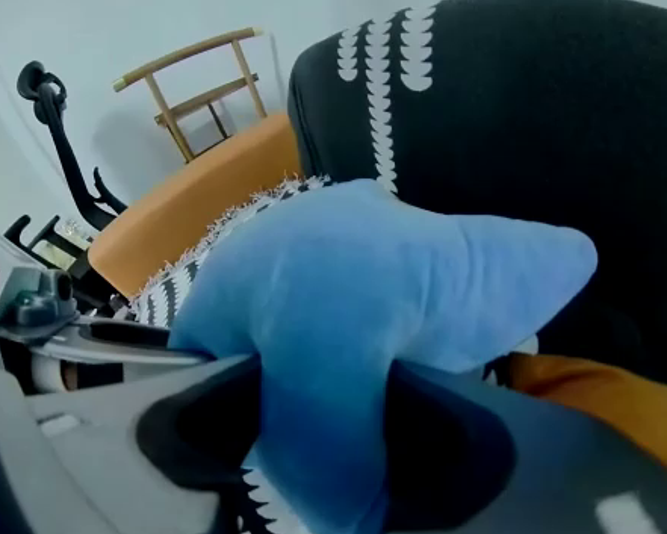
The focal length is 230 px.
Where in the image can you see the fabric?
(368,285)

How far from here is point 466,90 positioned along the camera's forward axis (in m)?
0.18

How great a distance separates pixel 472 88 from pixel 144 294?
26.26 inches

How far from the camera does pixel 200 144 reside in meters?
0.97

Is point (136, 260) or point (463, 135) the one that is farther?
point (136, 260)

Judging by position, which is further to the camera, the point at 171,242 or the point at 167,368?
the point at 171,242

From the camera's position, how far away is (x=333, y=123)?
36.8 centimetres

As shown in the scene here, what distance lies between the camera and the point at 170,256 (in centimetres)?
43.4

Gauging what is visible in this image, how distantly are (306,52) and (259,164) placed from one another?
254 millimetres

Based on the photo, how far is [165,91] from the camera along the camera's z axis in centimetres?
73.2

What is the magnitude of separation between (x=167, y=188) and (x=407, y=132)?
0.46 metres

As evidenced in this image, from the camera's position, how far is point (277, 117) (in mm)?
443

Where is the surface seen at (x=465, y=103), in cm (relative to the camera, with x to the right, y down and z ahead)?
(14.1, -16.9, 18.9)

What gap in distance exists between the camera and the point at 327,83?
1.078ft

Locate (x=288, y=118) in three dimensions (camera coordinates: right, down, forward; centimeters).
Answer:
(-9.9, -32.6, 44.0)

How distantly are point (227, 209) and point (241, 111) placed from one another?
673 millimetres

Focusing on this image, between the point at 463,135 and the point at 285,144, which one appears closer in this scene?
the point at 463,135

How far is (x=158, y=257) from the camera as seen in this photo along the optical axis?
420 mm
